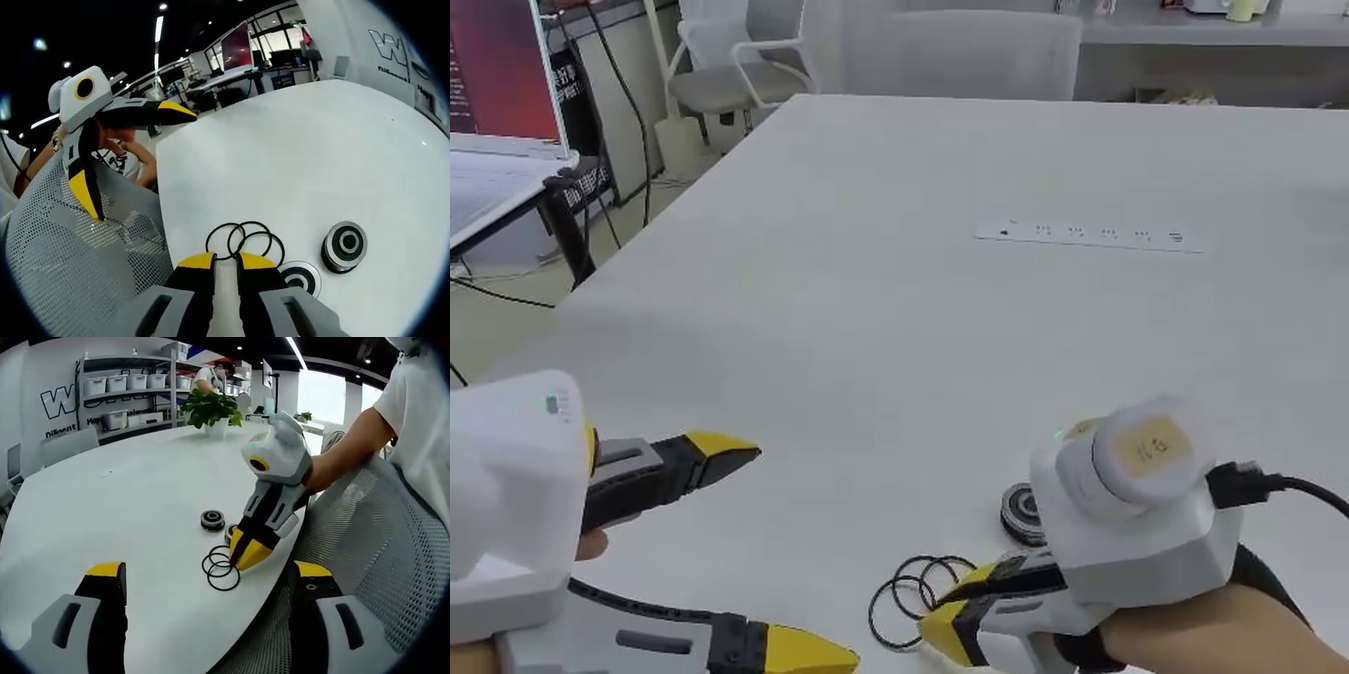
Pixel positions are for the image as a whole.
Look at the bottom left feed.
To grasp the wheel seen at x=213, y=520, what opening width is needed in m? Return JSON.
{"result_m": 0.041}
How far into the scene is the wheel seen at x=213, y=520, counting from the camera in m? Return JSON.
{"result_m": 0.286}
